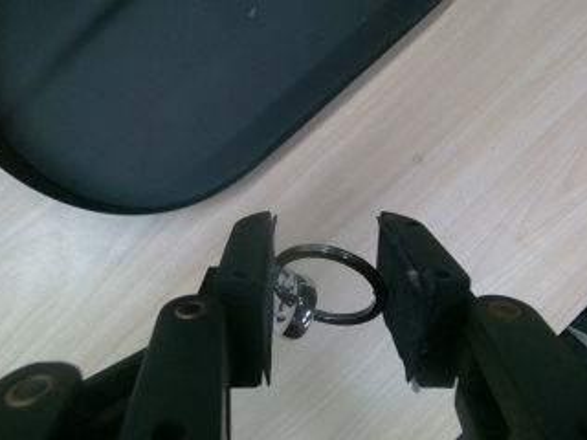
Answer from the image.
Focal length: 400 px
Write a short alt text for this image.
Black robotic gripper fingers around a shiny metal ring beside a dark tray on a pale wood-grain surface.

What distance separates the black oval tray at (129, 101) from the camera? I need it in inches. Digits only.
7.8

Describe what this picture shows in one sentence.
A black two-fingered gripper is positioned around a shiny metal ring with a rounded metal piece attached, above a light wood-grain surface with a dark tray nearby.

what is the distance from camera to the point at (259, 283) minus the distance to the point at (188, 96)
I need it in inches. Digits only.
-5.0

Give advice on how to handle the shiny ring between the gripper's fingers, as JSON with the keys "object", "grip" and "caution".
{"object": "shiny metal ring", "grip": "close the fingers gently on opposite sides of the ring", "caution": "the smooth metal may slip or rotate, so lift slowly"}

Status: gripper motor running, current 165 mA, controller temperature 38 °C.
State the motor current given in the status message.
The motor current is 165 mA.

